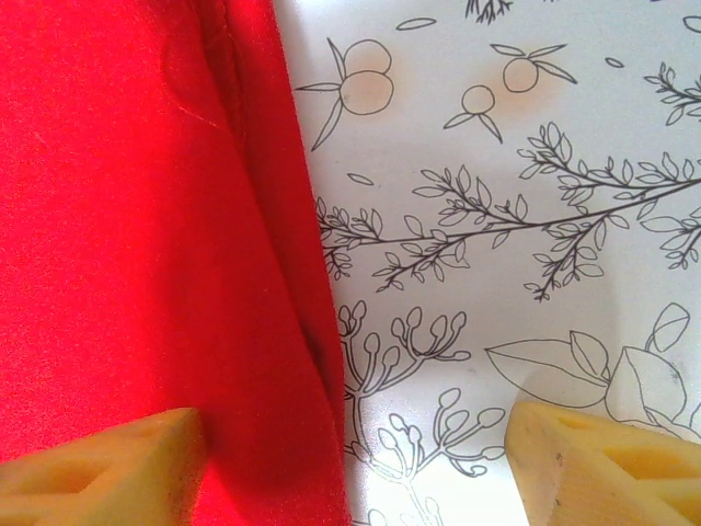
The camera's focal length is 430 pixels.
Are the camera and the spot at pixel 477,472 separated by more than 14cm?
No
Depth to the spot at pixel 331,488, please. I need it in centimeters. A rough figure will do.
10
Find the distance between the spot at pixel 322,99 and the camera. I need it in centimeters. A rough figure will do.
9
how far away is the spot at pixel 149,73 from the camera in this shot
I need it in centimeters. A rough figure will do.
9
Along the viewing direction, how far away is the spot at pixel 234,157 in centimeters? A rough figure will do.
9
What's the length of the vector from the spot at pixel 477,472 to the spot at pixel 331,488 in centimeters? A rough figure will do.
3
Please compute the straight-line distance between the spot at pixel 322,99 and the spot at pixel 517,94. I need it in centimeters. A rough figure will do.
4
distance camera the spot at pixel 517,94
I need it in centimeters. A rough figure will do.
8
